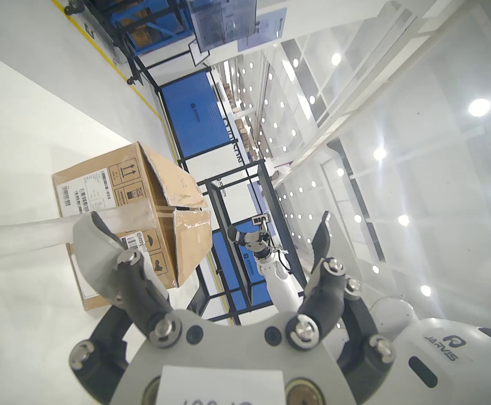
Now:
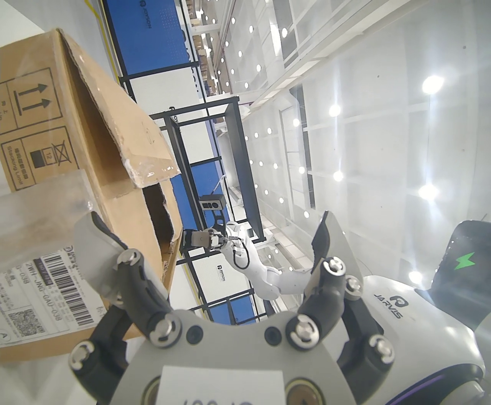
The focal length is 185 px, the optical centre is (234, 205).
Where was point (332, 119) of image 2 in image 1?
[379, 162]
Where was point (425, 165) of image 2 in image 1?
out of view
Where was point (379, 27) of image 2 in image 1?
[404, 71]
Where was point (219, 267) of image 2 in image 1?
hidden
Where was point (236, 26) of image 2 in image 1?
[269, 105]
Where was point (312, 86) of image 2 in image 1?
[350, 136]
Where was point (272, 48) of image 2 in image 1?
[304, 114]
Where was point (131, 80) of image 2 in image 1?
[186, 161]
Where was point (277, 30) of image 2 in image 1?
[305, 99]
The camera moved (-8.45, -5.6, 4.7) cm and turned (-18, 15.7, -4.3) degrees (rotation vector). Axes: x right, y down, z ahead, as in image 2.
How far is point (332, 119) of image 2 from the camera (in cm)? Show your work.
Same point in image 1: (379, 162)
Lens distortion: too large to triangulate
Estimated depth: about 467.1 cm
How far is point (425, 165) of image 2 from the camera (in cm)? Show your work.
Same point in image 1: out of view, so can't triangulate
Estimated depth: about 365.8 cm
